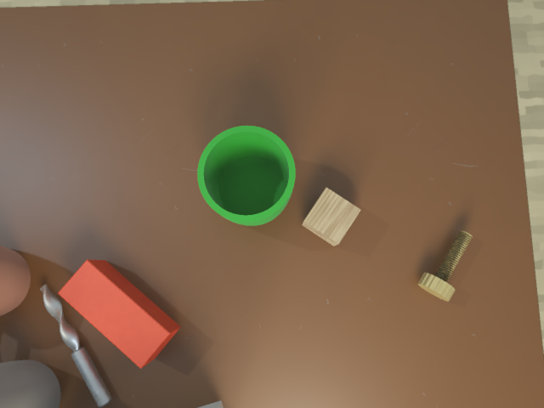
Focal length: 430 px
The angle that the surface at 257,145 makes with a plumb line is 3 degrees.
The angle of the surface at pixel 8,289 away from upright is 3 degrees.
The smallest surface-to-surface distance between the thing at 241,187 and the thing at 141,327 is 10.0 centimetres.
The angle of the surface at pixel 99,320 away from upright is 90 degrees.
